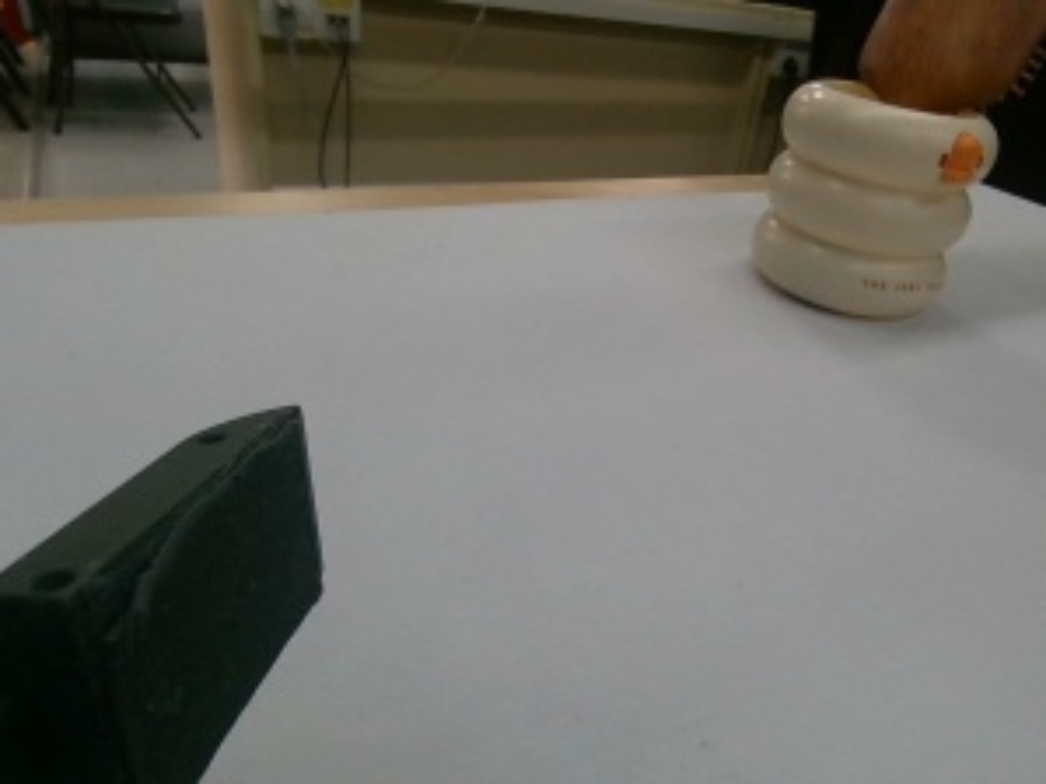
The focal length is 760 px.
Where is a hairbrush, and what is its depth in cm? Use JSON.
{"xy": [953, 50], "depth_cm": 35.5}
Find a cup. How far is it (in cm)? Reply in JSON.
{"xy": [872, 197], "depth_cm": 35.3}
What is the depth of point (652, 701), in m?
0.175
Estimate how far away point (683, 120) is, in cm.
190.5
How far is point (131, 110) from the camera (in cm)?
300.4
